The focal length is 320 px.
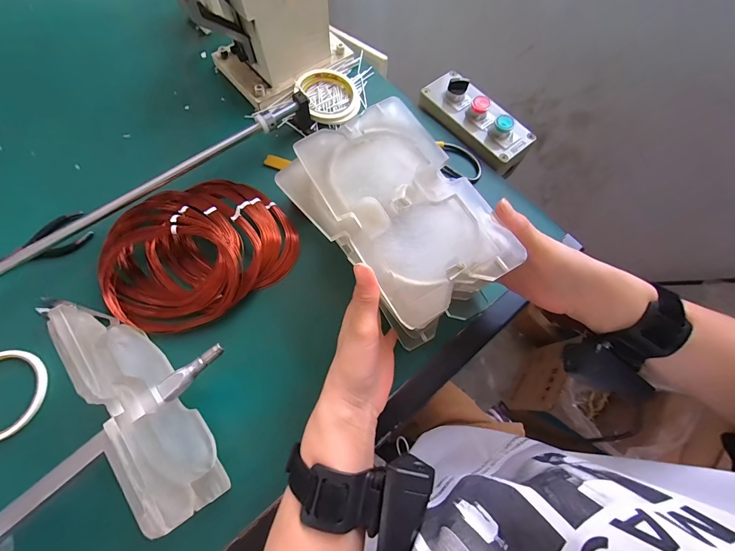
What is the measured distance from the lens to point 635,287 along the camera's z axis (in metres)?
0.26

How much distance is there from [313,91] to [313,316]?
34.6 cm

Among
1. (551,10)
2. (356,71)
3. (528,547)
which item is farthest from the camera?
(551,10)

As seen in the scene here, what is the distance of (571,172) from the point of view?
100.7cm

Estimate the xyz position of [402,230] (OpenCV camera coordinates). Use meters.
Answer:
(0.028, -0.036, 0.257)

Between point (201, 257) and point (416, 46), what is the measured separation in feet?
3.97

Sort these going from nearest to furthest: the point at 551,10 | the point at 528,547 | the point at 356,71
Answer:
the point at 528,547, the point at 356,71, the point at 551,10

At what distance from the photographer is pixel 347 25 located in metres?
1.28

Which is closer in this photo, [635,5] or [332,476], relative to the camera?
[332,476]

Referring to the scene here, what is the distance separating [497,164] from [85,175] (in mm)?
570

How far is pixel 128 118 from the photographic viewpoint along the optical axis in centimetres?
47.1

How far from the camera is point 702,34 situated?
438 millimetres

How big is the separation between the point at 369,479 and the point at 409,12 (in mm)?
1399

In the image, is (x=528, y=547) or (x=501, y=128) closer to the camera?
(x=528, y=547)

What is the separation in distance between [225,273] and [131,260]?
127 mm

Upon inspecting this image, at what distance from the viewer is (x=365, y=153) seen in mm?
287

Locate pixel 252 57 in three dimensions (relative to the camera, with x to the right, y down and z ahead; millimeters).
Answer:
(-164, -311, 459)

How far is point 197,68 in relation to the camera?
50.8cm

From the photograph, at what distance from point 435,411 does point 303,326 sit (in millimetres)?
262

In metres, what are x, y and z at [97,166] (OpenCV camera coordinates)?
(-0.371, -0.150, 0.443)

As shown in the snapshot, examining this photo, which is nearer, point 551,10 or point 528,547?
point 528,547

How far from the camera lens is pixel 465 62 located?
3.558 feet

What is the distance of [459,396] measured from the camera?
1.781ft
